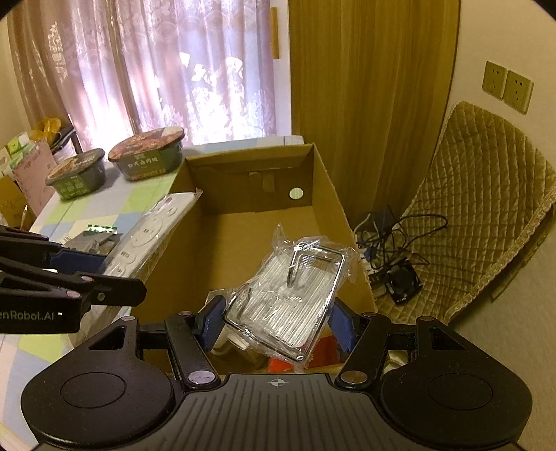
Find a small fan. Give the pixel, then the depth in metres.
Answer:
(402, 281), 0.698 metres

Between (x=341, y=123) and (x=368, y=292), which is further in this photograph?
(x=341, y=123)

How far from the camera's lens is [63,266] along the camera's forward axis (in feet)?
0.462

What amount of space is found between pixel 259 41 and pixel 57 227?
1283 millimetres

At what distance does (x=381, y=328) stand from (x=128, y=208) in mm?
577

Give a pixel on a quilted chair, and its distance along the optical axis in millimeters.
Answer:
[486,215], 465 millimeters

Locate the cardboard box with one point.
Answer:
(323, 180)

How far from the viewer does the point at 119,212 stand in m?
0.507

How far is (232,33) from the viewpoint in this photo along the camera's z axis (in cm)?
104.2

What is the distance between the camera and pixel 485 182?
1.514ft

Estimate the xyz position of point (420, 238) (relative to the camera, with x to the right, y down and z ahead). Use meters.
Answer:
(0.449, -0.007, 0.729)

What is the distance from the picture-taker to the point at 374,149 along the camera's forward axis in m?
0.739

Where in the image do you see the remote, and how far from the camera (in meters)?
[153,229], 0.176 meters

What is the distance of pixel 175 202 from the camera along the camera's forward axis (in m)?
0.194

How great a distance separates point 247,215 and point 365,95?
0.484 metres

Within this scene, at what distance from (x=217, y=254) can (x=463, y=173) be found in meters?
0.634

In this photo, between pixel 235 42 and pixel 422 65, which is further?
pixel 235 42

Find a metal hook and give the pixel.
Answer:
(292, 295)

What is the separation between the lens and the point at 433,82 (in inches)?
22.07

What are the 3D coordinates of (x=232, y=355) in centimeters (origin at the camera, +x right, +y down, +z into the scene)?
(-5.4, 13.7, 28.7)

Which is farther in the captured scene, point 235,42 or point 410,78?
point 235,42

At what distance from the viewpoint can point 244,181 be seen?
42.4cm
